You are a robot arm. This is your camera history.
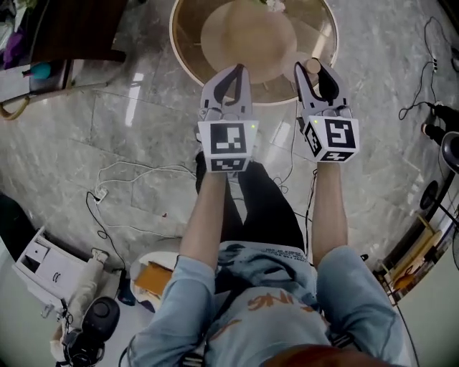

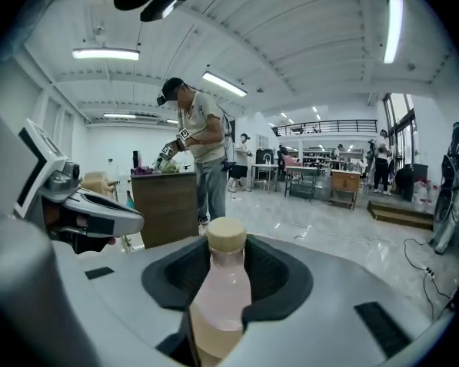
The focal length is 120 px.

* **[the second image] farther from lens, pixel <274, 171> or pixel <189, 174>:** pixel <274, 171>
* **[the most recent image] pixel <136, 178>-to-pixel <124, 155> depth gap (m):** 3.2
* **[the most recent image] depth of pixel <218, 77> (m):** 1.8
